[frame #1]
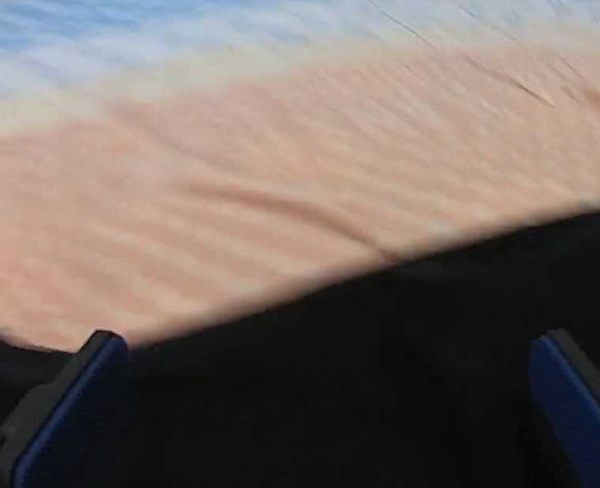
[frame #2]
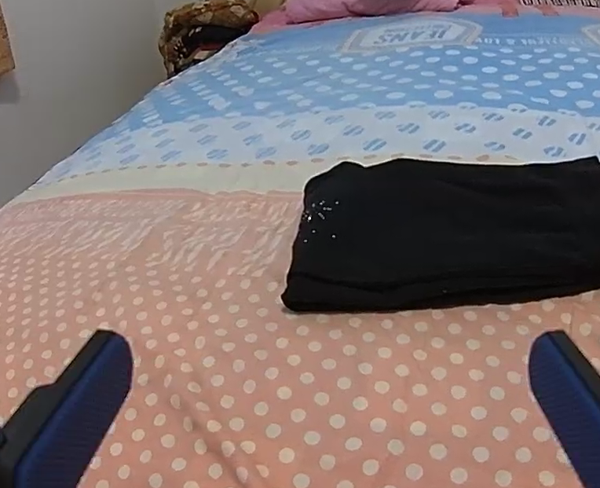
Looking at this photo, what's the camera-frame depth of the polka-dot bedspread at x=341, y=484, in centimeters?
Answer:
about 23 cm
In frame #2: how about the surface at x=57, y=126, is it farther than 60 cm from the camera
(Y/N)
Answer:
Y
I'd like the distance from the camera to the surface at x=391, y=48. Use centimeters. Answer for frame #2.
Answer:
about 92 cm
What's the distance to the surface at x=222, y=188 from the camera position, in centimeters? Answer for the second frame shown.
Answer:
about 53 cm
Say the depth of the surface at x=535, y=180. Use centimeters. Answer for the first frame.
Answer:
about 26 cm
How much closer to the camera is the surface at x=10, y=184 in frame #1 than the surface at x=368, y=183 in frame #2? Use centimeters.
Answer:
13 cm
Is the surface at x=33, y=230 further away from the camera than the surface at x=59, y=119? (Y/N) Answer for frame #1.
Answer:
N
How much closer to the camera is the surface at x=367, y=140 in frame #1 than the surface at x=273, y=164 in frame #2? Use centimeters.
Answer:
26 cm
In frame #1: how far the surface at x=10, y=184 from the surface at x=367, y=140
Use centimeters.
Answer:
about 25 cm
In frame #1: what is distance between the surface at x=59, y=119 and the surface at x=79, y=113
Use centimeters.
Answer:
about 2 cm
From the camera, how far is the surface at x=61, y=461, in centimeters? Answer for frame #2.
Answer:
about 7 cm
